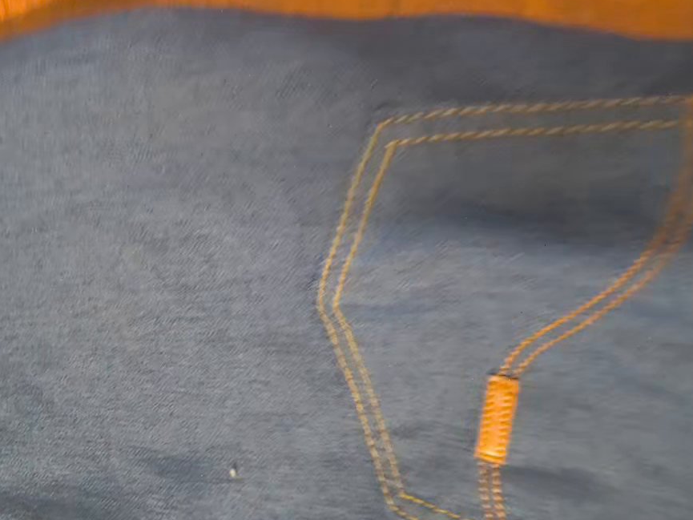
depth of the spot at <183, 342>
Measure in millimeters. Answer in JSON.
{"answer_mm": 214}

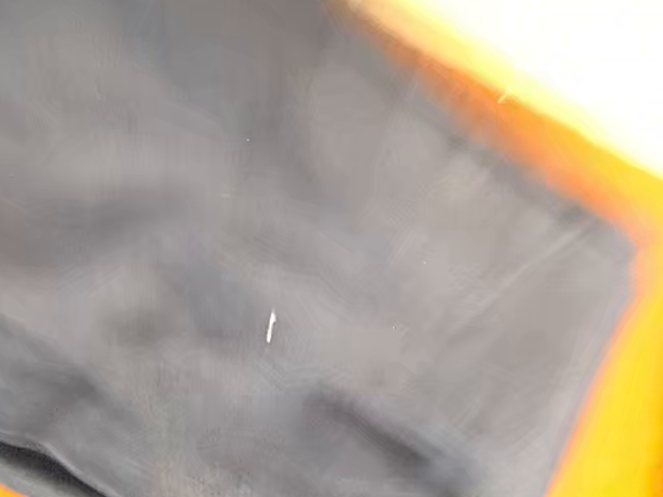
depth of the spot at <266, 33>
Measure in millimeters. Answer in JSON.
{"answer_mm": 326}

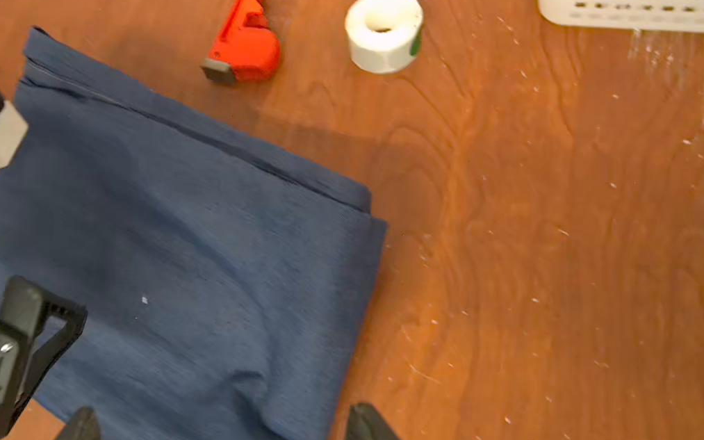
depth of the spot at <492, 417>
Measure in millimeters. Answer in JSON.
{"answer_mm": 293}

